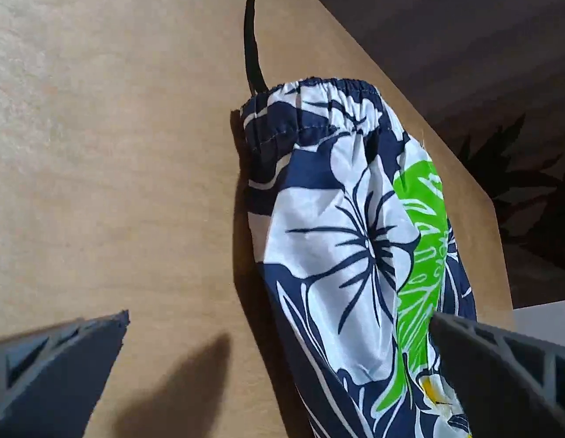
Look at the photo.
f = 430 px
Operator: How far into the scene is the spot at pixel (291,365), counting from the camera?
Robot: 193 mm
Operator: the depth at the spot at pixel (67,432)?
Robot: 85 mm
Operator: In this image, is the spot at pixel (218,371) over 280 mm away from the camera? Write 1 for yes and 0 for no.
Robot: 0
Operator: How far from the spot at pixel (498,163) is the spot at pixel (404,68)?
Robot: 394 mm
